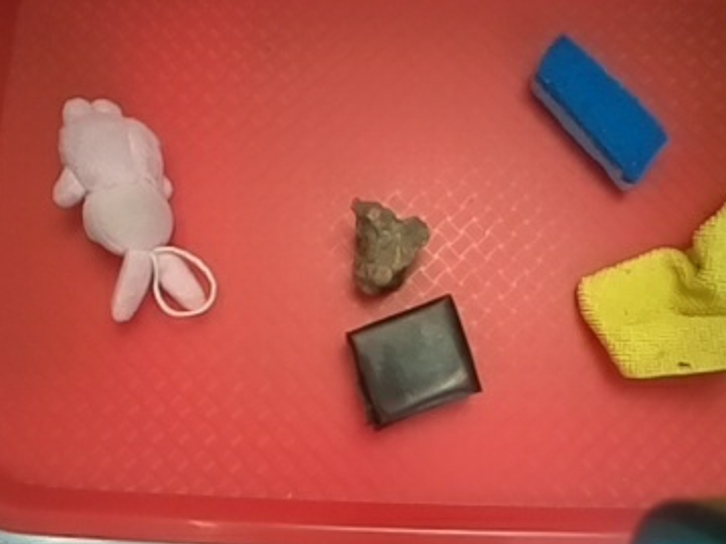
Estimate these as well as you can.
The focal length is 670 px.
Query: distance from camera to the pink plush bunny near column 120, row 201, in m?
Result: 0.270m
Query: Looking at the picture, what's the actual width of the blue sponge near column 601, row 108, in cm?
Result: 3.2cm
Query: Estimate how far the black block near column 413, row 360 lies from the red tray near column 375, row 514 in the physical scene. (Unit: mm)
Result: 67mm
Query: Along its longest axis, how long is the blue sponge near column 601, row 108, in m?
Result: 0.068m
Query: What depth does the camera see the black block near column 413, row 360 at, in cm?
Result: 27.3cm
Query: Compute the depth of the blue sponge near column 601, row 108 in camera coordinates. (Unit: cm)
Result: 29.1cm
